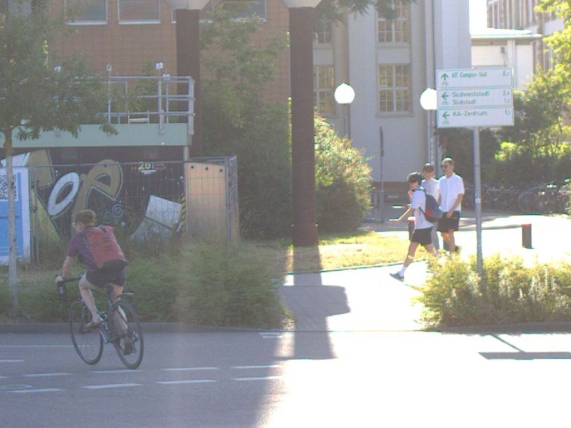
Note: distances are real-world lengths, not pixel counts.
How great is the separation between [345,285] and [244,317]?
19.2 feet

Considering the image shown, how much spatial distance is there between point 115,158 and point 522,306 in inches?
541

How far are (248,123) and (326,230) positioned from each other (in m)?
6.37

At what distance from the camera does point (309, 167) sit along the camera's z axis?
167 feet

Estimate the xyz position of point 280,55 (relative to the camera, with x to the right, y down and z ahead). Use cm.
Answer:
(-14, -402, 5726)

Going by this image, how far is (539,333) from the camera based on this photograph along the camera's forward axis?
27374mm

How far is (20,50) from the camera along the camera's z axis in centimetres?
3025

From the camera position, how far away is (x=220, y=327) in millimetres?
29432

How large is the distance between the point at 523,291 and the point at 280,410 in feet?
43.0

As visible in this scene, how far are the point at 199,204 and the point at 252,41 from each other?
15.5 m

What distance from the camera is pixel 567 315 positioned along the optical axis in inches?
1138

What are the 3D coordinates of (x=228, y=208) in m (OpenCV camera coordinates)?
(-1.05, -0.09, 41.60)

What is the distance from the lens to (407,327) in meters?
29.2

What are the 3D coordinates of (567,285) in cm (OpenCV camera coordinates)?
(366, 92, 2934)

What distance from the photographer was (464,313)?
29.6 meters

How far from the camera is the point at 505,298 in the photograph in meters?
29.1

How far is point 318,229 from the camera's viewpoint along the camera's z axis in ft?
156

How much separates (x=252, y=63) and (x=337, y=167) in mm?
5399
